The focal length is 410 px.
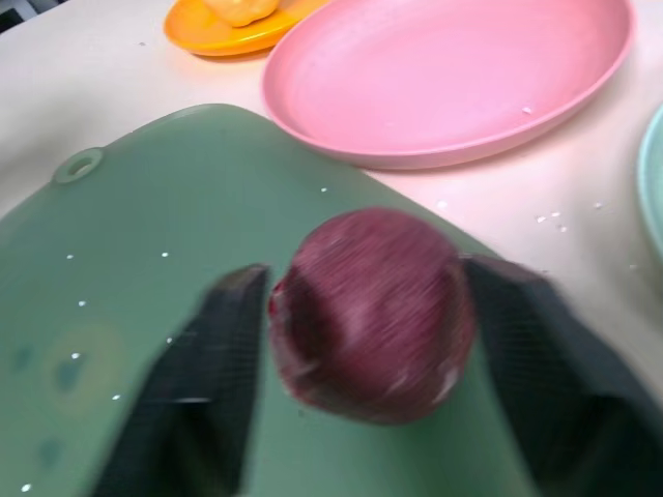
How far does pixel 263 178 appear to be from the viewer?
0.219 metres

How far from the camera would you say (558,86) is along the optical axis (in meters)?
0.193

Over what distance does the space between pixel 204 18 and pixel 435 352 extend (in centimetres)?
39.3

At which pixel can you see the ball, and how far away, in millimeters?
(373, 312), 91 millimeters

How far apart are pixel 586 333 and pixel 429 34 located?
0.249 metres

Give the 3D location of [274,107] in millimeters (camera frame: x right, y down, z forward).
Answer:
(-31, -83, 241)

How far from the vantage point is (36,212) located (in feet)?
0.858

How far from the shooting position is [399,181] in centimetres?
19.5

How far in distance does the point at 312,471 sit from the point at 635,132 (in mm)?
186

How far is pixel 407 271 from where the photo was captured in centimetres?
9.7

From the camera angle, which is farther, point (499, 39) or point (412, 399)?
point (499, 39)

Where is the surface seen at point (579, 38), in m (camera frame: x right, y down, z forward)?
(0.129, -0.106, 0.206)

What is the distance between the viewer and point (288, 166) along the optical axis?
221 millimetres

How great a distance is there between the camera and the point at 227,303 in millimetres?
79

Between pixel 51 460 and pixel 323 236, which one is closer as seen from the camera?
pixel 323 236

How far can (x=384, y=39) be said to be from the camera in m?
0.275

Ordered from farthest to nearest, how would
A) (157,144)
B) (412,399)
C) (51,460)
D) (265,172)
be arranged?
(157,144)
(265,172)
(51,460)
(412,399)

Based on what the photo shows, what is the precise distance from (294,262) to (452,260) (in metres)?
0.041
